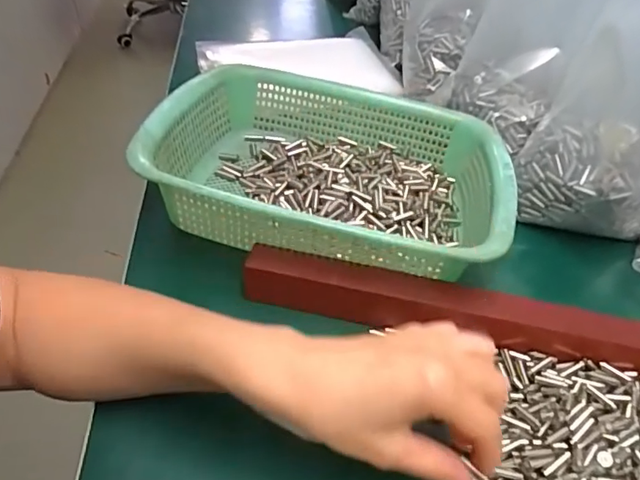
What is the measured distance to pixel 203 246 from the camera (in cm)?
46.0

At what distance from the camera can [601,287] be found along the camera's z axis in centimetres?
48.7

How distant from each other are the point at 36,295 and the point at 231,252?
174 mm

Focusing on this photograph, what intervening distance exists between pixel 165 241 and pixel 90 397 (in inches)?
7.04

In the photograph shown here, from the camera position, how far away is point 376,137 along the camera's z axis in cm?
51.7

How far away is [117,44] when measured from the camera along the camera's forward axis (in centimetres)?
224.9

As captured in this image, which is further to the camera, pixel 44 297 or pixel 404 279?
pixel 404 279

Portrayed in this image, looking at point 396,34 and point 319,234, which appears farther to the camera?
point 396,34

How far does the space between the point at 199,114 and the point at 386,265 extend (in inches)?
9.19

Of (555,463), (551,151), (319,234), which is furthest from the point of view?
(551,151)

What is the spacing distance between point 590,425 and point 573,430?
12 millimetres

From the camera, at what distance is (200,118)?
0.464m

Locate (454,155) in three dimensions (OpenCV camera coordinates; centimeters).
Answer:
(14.1, -8.9, 50.1)

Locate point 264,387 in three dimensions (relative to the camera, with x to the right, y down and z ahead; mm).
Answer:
(-26, 71, 245)

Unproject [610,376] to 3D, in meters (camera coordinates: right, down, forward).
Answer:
(0.208, 0.097, 0.347)

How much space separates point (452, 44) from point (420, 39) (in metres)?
0.042

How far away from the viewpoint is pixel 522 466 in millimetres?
296

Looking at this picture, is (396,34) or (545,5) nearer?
(545,5)

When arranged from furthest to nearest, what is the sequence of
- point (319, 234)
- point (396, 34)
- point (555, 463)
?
point (396, 34) → point (319, 234) → point (555, 463)

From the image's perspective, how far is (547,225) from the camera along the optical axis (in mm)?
468

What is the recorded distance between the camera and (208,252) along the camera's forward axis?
466 mm

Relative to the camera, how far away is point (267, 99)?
517 mm

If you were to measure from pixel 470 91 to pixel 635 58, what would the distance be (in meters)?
0.153
